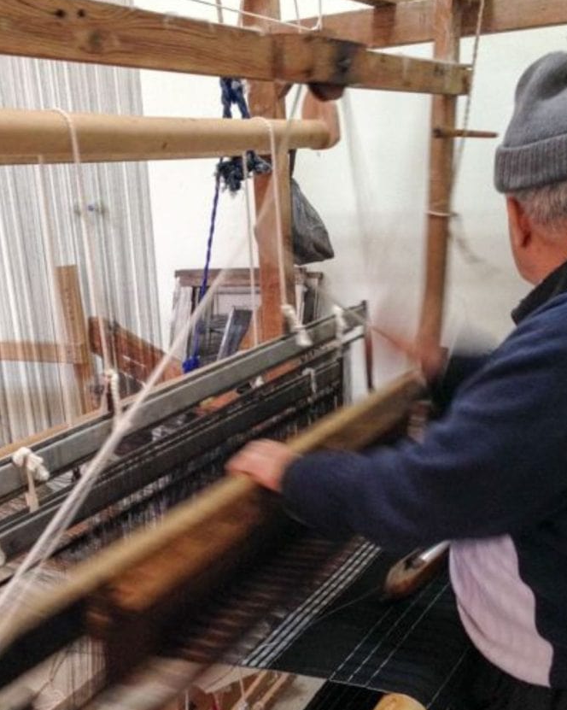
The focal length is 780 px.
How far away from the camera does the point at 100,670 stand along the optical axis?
29.9 inches

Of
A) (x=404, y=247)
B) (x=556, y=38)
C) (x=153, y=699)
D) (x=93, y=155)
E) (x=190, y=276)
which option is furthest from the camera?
(x=190, y=276)

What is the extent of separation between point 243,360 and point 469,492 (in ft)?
1.99

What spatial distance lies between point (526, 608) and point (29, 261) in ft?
7.19

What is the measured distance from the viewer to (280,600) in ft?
3.40

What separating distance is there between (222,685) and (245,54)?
1.26 metres

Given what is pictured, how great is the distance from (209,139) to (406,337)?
0.69 meters

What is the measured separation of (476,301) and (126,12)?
7.96 ft

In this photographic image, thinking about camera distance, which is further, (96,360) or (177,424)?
(96,360)

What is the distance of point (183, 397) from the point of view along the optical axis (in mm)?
1236

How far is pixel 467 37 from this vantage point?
2.33 meters

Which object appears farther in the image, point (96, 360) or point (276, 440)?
point (96, 360)

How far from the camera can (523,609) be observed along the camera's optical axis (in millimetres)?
996

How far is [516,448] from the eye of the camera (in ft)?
2.66

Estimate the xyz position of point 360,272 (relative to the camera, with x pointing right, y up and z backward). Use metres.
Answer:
(0.31, 0.32, -3.13)

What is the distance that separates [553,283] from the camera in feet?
3.09

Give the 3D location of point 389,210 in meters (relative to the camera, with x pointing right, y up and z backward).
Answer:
(0.38, 0.51, -2.81)

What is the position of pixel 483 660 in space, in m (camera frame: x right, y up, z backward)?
(0.32, -0.48, -1.23)

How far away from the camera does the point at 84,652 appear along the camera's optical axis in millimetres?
760

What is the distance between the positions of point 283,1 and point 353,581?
248cm

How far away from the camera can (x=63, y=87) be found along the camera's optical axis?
2.60 m

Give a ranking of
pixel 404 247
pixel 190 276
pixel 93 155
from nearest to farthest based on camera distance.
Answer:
1. pixel 93 155
2. pixel 404 247
3. pixel 190 276

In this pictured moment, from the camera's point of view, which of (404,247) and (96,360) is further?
(96,360)
